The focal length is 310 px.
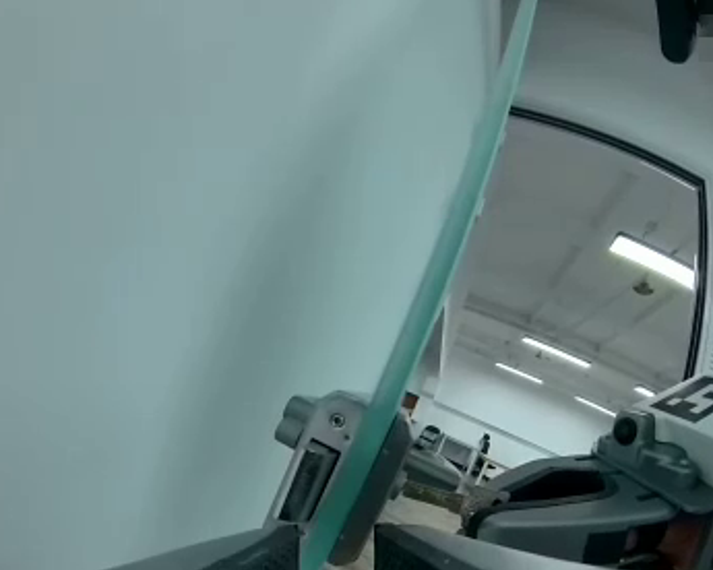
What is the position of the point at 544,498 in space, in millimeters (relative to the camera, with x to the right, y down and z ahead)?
(123, 125, 149)

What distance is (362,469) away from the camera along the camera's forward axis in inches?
3.73

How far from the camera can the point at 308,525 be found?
0.296 feet

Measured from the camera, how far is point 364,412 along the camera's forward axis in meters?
0.11

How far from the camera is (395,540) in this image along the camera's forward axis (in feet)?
0.23

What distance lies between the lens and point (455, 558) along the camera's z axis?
54 mm

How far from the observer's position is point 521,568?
4.5cm

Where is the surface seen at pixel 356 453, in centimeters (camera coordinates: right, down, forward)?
(0.1, 5.8, 9.7)

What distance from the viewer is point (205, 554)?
53 mm

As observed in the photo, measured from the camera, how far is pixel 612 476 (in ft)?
0.46

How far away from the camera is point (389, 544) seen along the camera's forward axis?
7.1cm
